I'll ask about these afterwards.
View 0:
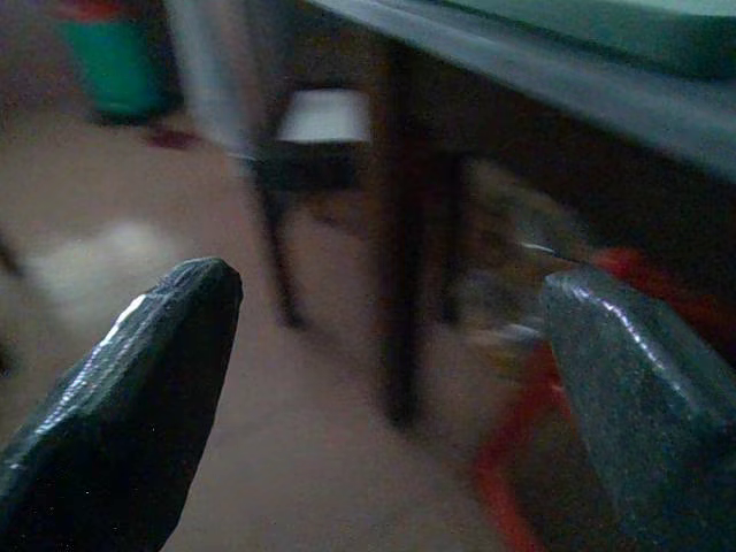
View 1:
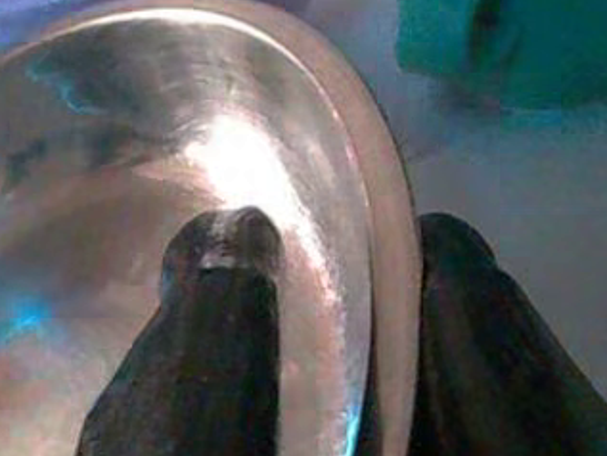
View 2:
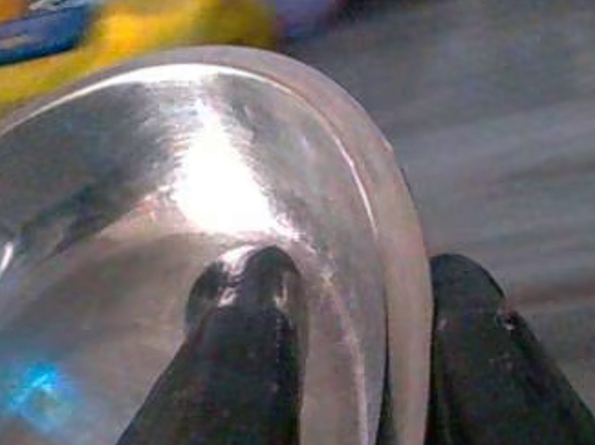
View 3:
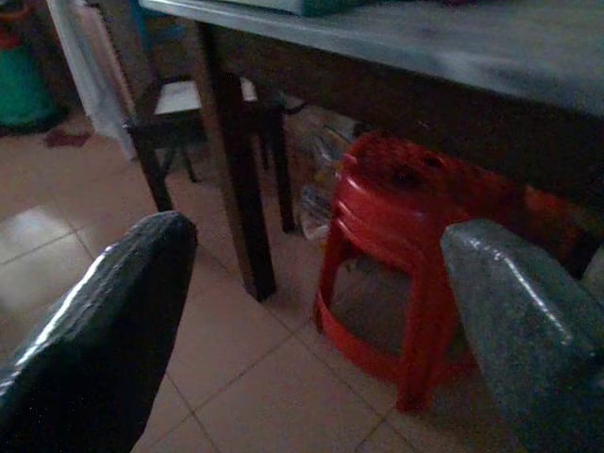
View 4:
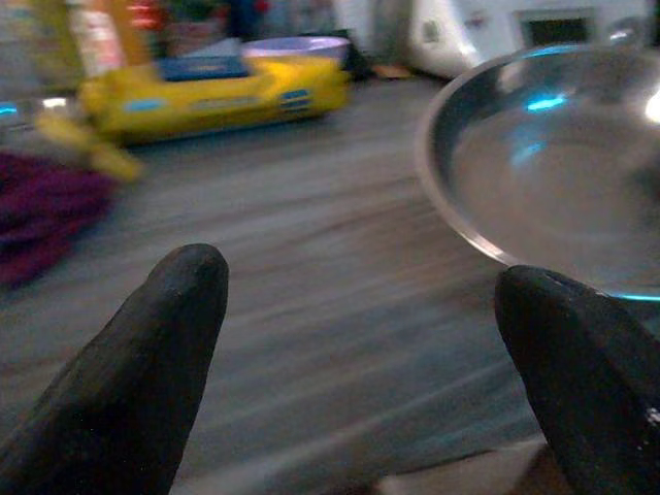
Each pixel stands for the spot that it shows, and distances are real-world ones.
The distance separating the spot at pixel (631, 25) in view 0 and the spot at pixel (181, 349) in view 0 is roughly 224 mm.
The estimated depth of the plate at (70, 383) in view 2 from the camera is 162 mm.
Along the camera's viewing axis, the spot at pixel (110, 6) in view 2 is 387 mm out.
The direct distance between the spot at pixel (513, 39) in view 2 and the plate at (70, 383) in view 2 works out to 325 mm.
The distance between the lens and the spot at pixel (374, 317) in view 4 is 184 mm.
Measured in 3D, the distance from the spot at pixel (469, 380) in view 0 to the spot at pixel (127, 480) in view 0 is 921 mm.
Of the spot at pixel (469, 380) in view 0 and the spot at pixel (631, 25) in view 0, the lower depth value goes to the spot at pixel (631, 25) in view 0.
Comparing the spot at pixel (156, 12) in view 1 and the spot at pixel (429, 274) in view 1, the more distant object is the spot at pixel (156, 12) in view 1.
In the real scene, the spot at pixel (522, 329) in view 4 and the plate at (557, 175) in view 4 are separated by 158 mm, point to point.
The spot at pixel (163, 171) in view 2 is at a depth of 164 mm.
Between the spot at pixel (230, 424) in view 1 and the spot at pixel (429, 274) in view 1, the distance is 28 mm.
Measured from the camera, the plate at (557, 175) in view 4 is 218 mm away.
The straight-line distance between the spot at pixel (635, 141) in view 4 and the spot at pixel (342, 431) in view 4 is 206 mm.
